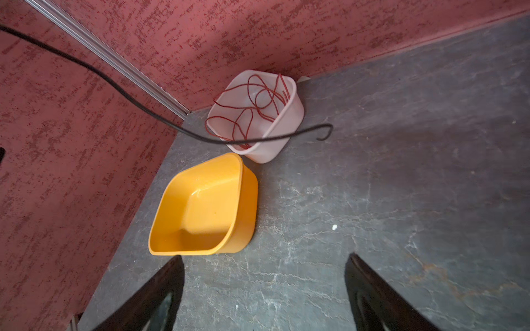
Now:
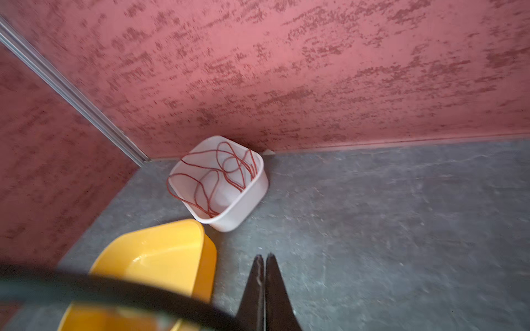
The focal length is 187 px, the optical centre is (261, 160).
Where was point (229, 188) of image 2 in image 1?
[264, 123]
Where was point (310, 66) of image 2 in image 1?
out of view
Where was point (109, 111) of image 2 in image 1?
[146, 68]
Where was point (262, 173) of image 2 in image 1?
[296, 98]
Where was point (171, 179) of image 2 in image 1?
[208, 122]
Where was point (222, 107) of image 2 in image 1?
[246, 33]
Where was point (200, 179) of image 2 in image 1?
[236, 120]
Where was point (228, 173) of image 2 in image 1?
[261, 109]
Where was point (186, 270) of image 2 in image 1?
[233, 198]
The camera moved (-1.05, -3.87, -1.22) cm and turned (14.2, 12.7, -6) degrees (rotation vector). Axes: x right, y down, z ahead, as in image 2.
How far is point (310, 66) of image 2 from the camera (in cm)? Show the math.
In image 1: out of view, so can't triangulate
Estimated depth ≈ 31.7 cm
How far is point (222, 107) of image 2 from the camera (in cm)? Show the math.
In image 1: (246, 33)
Lens distortion: small, but non-square pixels can throw off triangulation
Estimated depth ≈ 44.4 cm
